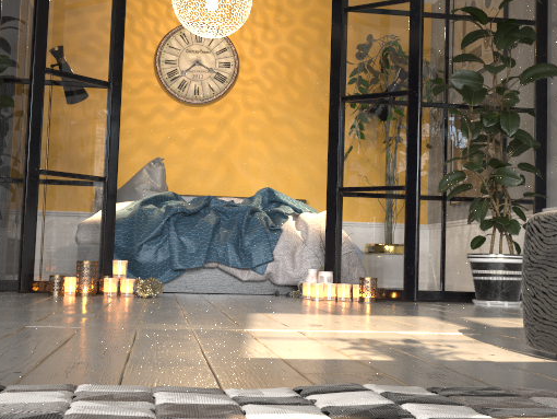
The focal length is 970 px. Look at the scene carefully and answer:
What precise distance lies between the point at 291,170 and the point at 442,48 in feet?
9.10

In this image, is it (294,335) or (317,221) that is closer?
(294,335)

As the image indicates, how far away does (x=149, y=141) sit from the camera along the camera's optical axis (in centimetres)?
839

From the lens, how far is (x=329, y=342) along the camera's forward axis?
8.20ft

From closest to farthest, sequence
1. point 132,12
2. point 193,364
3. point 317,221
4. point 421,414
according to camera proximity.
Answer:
point 421,414
point 193,364
point 317,221
point 132,12

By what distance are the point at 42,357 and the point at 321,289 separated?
11.9 ft

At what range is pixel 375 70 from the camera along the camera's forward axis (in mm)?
5721

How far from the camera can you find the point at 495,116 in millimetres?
5415

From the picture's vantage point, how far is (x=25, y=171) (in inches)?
205

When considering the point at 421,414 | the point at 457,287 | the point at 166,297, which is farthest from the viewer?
the point at 457,287

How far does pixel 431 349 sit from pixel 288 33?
651 centimetres

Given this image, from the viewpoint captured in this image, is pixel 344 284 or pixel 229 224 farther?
pixel 229 224

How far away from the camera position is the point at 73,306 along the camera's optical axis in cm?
404

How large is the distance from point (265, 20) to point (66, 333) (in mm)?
6297

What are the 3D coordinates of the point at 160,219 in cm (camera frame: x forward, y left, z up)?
(624, 76, -6)

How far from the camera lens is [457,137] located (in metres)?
5.98

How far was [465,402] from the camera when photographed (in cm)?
129

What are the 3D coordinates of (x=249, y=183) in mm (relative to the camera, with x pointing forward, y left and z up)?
(8477, 250, 231)

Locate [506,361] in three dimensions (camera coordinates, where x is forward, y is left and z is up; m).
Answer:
(2.12, -0.50, -0.33)

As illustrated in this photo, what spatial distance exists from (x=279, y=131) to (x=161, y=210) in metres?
2.45

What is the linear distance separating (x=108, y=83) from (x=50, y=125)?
498 mm

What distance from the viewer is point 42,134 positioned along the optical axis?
5.27 metres

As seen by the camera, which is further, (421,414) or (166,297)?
(166,297)
